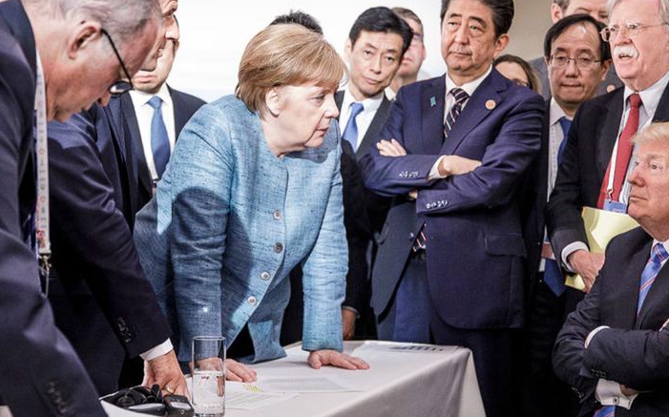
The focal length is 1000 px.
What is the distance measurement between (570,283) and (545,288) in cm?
30

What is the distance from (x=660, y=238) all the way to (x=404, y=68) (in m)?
2.37

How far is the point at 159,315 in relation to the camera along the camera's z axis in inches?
72.1

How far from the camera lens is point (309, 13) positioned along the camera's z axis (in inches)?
162

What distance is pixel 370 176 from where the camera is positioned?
3.22 m

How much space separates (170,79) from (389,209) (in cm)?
94

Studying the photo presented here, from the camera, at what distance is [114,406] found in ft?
5.24

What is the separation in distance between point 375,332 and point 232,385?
1.49 meters

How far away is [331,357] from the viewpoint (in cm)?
241

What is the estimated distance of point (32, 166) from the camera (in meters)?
1.42

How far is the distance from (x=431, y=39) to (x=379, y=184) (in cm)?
219

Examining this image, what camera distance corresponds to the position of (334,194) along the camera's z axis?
253 cm

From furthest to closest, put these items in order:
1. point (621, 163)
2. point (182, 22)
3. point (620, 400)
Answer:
point (182, 22) > point (621, 163) > point (620, 400)

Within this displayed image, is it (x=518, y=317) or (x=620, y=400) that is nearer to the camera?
(x=620, y=400)

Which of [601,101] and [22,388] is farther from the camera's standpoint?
[601,101]

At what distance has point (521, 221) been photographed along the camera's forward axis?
10.9 feet

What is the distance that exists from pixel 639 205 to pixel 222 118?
1.03 meters

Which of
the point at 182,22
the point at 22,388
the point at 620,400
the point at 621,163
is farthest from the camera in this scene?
the point at 182,22

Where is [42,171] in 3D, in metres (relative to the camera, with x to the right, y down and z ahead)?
(-0.40, -0.05, 1.39)

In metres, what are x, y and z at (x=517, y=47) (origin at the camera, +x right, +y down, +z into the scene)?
(1.23, -1.09, 6.67)

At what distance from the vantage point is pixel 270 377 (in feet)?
7.32

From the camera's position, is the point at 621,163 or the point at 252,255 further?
the point at 621,163

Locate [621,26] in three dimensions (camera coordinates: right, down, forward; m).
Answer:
(0.89, -0.57, 3.08)
